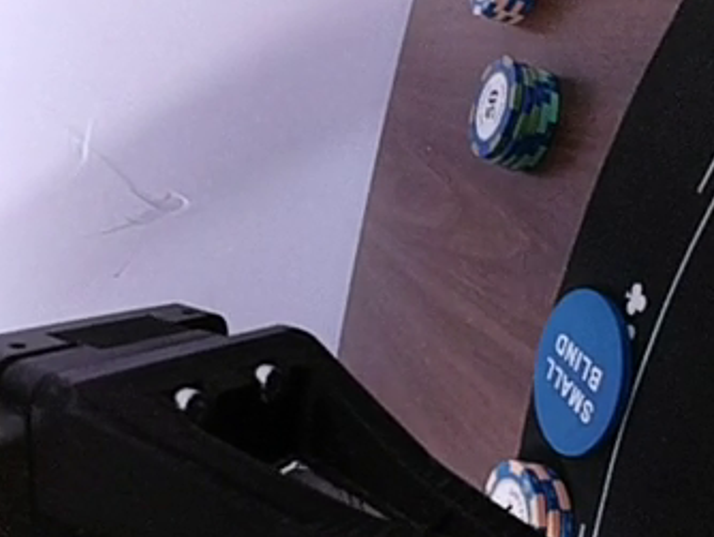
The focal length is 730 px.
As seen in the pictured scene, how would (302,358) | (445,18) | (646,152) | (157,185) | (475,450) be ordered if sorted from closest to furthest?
(302,358)
(646,152)
(475,450)
(445,18)
(157,185)

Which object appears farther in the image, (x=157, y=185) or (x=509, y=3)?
(x=157, y=185)

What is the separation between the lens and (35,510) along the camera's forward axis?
4.01 inches

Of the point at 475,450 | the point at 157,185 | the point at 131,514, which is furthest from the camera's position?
the point at 157,185

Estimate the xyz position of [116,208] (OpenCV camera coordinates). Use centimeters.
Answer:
(-18.6, -4.8, 54.0)

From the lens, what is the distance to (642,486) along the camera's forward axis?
16.8 centimetres

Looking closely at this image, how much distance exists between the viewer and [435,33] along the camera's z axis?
16.03 inches

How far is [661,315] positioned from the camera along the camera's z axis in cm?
17.2

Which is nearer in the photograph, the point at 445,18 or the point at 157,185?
the point at 445,18

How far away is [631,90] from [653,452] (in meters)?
0.11

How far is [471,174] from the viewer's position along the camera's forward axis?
319mm

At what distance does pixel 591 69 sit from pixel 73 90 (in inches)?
16.04

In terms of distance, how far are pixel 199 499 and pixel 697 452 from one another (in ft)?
0.38

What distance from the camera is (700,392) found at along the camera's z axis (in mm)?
152

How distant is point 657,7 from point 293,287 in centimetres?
41.8

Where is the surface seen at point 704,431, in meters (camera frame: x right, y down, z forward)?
(0.079, 0.037, 0.149)

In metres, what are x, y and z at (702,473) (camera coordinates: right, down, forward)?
(0.078, 0.046, 0.147)

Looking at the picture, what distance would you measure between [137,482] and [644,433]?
0.13 metres

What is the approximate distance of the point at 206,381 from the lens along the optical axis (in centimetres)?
11.5

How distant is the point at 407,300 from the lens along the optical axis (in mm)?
382

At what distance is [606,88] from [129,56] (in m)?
0.39

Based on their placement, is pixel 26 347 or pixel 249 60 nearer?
pixel 26 347

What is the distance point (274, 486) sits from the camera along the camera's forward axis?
9.6 centimetres
